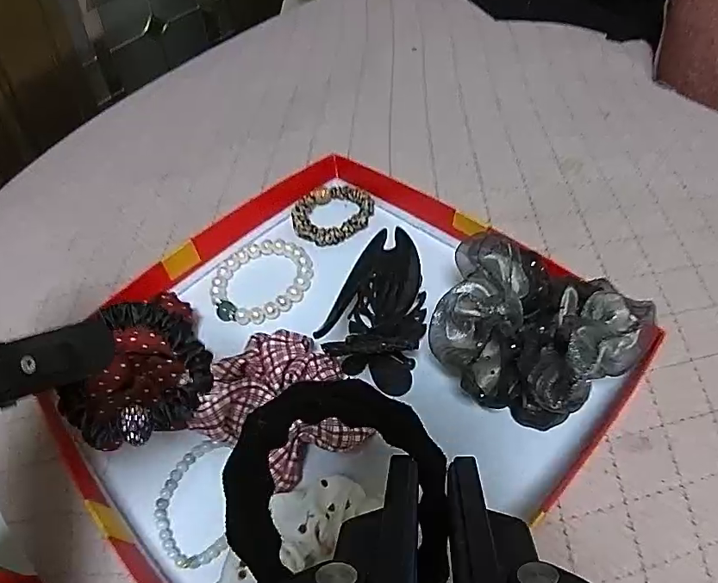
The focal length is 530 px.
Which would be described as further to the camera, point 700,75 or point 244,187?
point 700,75

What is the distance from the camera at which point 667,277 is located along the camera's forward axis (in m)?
0.307

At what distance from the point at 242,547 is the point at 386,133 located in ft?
1.323

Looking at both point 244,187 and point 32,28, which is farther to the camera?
point 32,28

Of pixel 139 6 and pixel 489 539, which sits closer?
pixel 489 539

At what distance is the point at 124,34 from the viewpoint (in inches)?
35.14

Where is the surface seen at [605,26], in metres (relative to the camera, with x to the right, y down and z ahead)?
(0.300, -0.347, 0.564)

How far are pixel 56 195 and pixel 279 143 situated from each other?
9.94 inches

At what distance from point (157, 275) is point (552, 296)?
0.241 meters

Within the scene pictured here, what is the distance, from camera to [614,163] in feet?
1.304

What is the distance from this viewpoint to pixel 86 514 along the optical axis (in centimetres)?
25.2

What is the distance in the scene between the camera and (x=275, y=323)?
0.312 meters

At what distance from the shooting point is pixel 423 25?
2.024ft

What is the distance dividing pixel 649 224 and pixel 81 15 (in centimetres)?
99.0

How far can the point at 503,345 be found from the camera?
9.34 inches

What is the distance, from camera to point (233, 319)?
317mm

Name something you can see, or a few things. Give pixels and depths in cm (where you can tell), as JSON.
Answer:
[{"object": "pale bead bracelet", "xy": [175, 515]}, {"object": "black velvet hair band", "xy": [330, 401]}, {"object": "red-rimmed box tray", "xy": [606, 418], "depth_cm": 23.9}, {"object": "white dotted scrunchie", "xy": [320, 515]}, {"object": "grey organza scrunchie", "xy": [520, 332], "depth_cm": 23.8}, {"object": "pearl bracelet", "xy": [261, 282]}]

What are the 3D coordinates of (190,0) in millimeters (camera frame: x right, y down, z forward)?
(-367, -611, 959)
